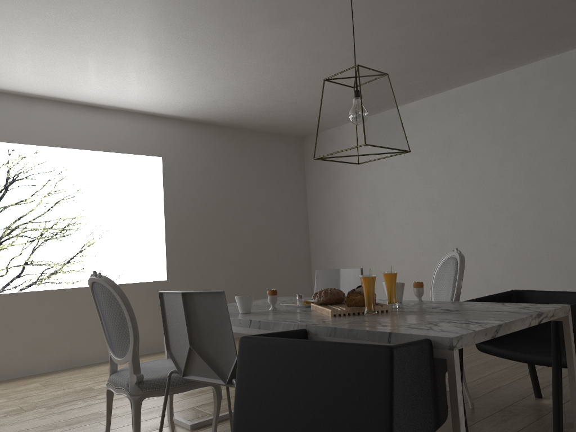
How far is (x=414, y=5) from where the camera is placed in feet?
10.4

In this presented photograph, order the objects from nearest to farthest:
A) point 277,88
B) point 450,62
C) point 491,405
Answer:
point 491,405 < point 450,62 < point 277,88

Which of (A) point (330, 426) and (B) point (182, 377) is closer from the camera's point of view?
(A) point (330, 426)

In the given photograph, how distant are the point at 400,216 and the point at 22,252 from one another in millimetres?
3721

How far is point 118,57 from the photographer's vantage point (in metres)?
3.65

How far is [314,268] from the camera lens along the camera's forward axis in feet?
20.7

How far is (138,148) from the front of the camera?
497 centimetres

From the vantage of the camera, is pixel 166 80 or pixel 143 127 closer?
pixel 166 80

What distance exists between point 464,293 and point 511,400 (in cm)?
213

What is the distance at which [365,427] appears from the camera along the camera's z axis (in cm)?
129

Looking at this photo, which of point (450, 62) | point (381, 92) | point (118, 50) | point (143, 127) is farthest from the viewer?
point (143, 127)

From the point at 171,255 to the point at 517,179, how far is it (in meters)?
3.36

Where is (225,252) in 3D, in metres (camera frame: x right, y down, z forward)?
(-0.69, 0.40, 5.52)

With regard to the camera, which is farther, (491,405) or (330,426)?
(491,405)

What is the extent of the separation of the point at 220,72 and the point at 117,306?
2.54 m

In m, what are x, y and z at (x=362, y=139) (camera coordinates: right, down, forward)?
(0.85, -0.88, 5.72)

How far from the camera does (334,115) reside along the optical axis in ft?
18.1

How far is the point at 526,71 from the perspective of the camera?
4.32 metres

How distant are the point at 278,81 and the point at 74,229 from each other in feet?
8.04

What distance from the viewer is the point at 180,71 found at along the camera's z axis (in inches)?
157

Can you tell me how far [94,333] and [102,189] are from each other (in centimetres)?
146

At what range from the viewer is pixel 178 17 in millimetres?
3114

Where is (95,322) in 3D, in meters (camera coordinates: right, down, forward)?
(-1.74, 0.97, 4.53)
